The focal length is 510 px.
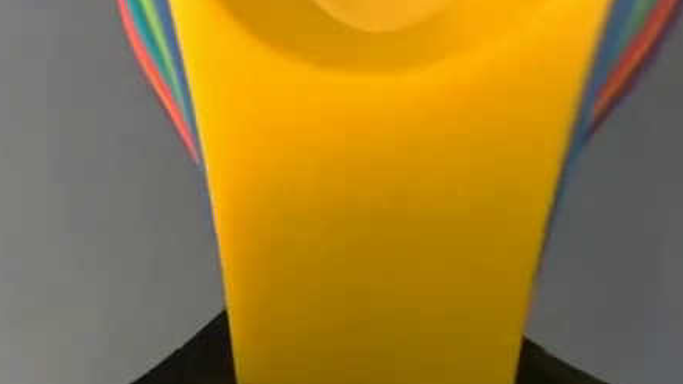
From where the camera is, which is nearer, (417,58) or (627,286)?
(417,58)

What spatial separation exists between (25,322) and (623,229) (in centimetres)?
19.1

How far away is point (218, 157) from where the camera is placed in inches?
2.40

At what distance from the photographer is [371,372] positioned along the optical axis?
70 millimetres

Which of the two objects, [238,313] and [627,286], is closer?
[238,313]

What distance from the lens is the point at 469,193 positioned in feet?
0.204

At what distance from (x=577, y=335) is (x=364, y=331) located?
11.4cm

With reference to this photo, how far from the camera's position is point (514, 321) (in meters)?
0.069

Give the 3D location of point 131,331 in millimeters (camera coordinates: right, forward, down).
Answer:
(-70, 159, 46)

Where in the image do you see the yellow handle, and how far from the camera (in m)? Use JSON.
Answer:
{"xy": [374, 246], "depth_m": 0.065}

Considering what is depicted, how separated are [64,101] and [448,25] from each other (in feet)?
0.412

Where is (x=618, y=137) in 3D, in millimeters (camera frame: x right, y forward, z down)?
(74, 142, -14)

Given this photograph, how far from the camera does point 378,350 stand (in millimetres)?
69

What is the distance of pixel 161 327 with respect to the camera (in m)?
0.158

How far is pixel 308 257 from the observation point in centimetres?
6.5

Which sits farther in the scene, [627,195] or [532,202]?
[627,195]

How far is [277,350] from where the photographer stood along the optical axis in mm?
68
